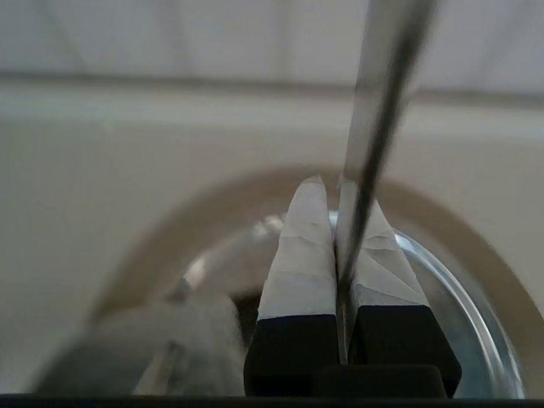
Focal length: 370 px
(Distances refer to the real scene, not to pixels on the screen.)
The point at (538, 110) lies at a distance from the point at (434, 143) of about 0.093 m.
The point at (457, 287) lies at a distance from the point at (257, 270) of about 0.155 m.
The point at (518, 104) lies at a distance from the point at (179, 298) of about 0.325 m.
As far as I can tell, the point at (518, 104) is 0.308 m from the camera.
The z-distance from the camera to the point at (434, 143) is 0.323 m.
With the point at (457, 287) set to zero depth, the point at (4, 88) sits at 0.041 m.
The distance from the camera to the point at (538, 110) is 0.306 m.
Along the camera's viewing axis, the point at (257, 270) is 0.282 m out.
